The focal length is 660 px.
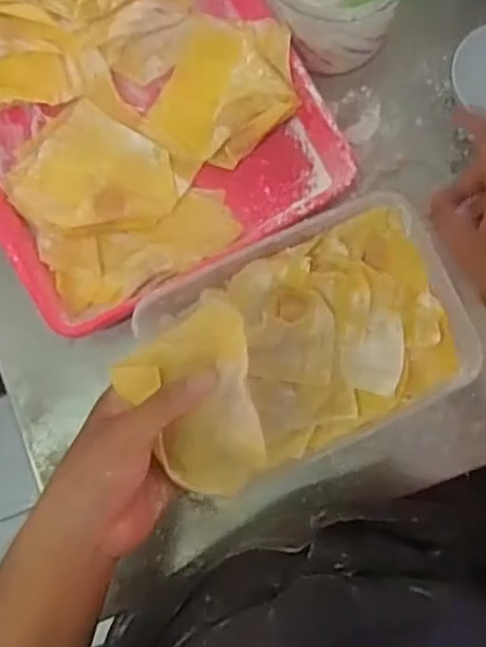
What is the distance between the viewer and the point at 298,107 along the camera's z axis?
553 mm

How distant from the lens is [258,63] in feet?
1.811

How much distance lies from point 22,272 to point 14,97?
0.496ft

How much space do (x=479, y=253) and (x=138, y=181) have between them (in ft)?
0.990

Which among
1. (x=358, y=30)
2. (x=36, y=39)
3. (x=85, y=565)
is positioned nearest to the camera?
(x=85, y=565)

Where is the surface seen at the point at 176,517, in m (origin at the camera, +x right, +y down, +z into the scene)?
(-0.053, 0.162, 0.563)

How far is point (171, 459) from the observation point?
423mm

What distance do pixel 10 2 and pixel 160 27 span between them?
12.1cm

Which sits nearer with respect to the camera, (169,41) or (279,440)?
(279,440)

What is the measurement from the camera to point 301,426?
20.44 inches

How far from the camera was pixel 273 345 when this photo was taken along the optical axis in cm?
51.6

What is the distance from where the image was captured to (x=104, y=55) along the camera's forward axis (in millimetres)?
582

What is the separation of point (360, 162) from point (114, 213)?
21.7 centimetres

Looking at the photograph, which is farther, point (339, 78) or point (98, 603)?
point (339, 78)

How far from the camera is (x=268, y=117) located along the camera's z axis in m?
0.551

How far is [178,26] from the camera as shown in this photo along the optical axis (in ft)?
1.918

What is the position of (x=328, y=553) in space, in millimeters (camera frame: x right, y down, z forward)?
(54, 142, 405)

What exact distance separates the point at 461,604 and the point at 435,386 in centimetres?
19.2

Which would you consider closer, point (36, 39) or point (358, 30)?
point (358, 30)

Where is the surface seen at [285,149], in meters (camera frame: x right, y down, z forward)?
(0.039, -0.154, 0.572)

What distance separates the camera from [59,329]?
0.519 metres

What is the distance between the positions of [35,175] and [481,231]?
372mm

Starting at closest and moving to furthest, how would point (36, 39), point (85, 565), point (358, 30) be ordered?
point (85, 565), point (358, 30), point (36, 39)
